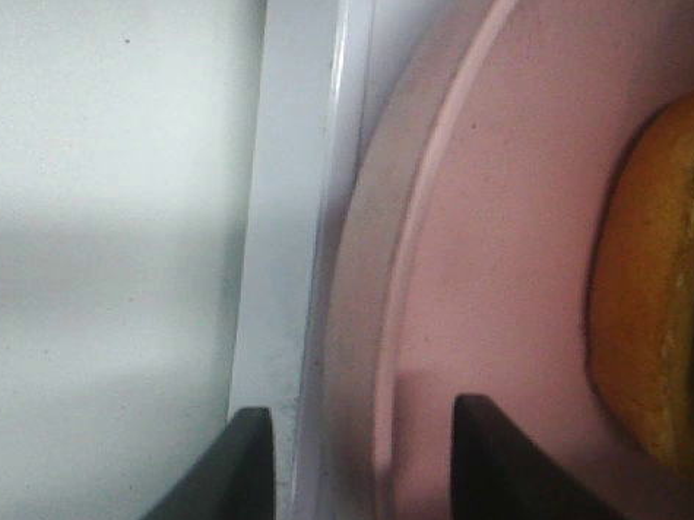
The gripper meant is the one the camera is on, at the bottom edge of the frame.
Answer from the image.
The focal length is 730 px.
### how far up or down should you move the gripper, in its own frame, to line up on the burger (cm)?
Up by 1.3 centimetres

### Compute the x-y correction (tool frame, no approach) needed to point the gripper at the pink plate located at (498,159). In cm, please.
Right by 2.9 centimetres / up by 4.1 centimetres

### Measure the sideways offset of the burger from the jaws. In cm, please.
Right by 7.2 centimetres

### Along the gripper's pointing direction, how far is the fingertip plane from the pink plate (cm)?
6.6 centimetres

